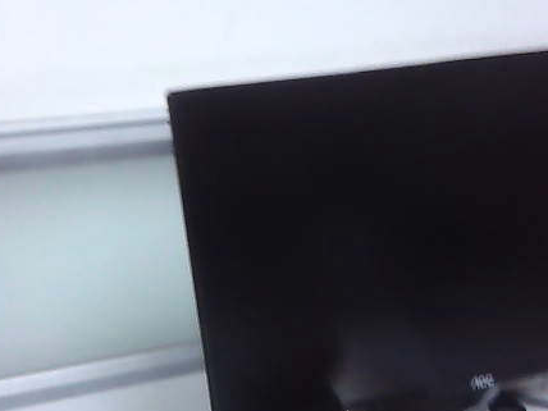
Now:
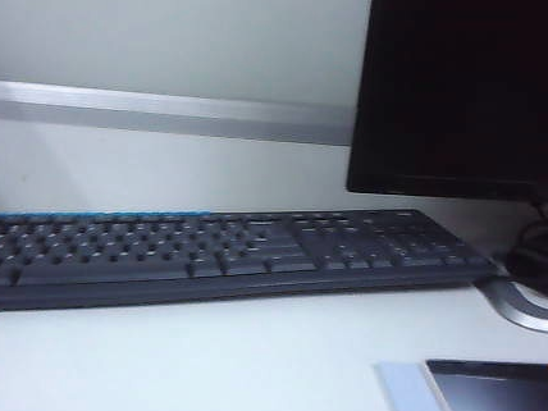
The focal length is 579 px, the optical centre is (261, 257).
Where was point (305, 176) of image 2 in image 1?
[194, 399]
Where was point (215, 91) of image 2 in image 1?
[104, 352]
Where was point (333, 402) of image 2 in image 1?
out of view
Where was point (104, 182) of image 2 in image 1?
out of view
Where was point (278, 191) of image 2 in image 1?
out of view
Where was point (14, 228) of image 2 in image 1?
out of view
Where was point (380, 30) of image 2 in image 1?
[210, 332]
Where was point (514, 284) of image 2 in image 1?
out of view
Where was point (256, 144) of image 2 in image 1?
[147, 386]
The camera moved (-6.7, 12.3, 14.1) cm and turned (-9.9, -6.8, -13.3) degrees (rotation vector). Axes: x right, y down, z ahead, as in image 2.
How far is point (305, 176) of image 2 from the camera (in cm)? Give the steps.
In image 1: (194, 399)
Lens distortion: small
Without the rotation = (194, 399) rotated by (9.9, 6.8, 13.3) degrees = (245, 286)
Shift in y = 286 - 176 = 110 px
Pixels from centre = 286 - 257 = 29 px
Depth = (focal length * move down - pixels from centre * move ahead) / shift = (579 * 12.3 - 29 * 14.1) / 110 = (7121.7 - 408.9) / 110 = 6712.8 / 110 = 61.0 cm
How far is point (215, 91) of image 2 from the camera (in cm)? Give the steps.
In image 1: (104, 352)
Lens distortion: small
Without the rotation = (104, 352) rotated by (9.9, 6.8, 13.3) degrees = (171, 221)
Shift in y = 221 - 91 = 130 px
Pixels from centre = 221 - 257 = -36 px
Depth = (focal length * move down - pixels from centre * move ahead) / shift = (579 * 12.3 - (-36) * 14.1) / 130 = (7121.7 - (-507.6)) / 130 = 7629.3 / 130 = 58.7 cm
